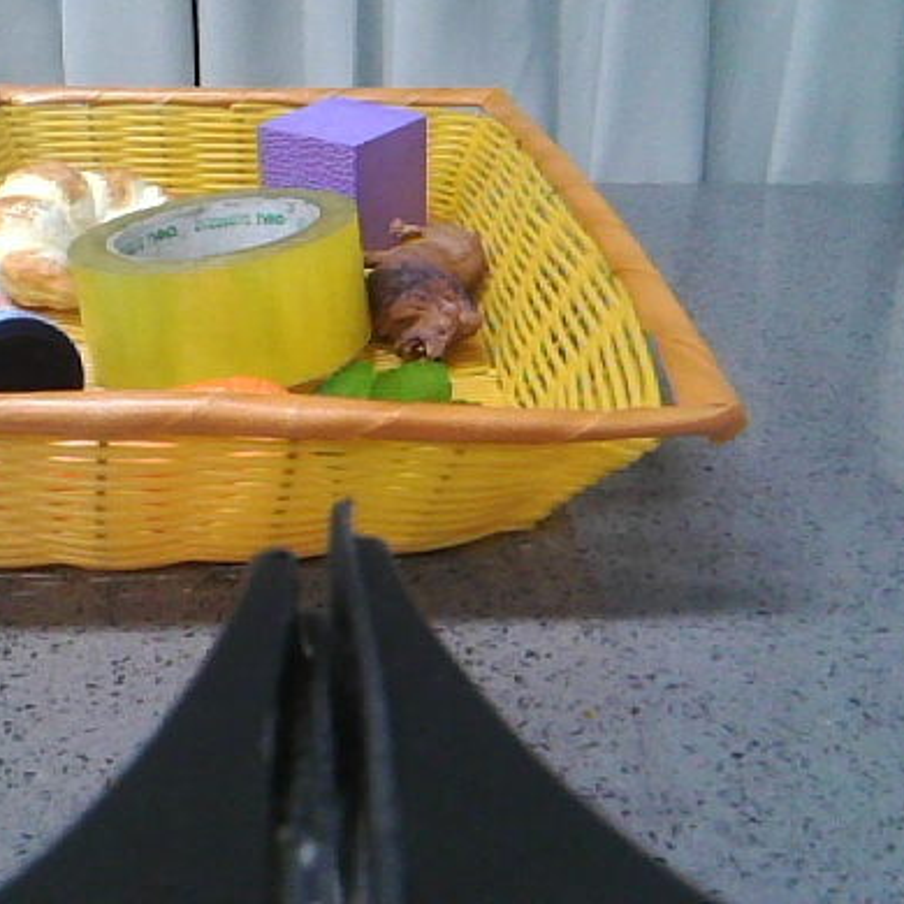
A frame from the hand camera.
Is the croissant located at (42, 207) left or right of the robot hand?
The croissant located at (42, 207)? left.
if the hand moves 0.48 meters straight ahead, does it still fall short of the croissant located at (42, 207)
(yes/no)
no
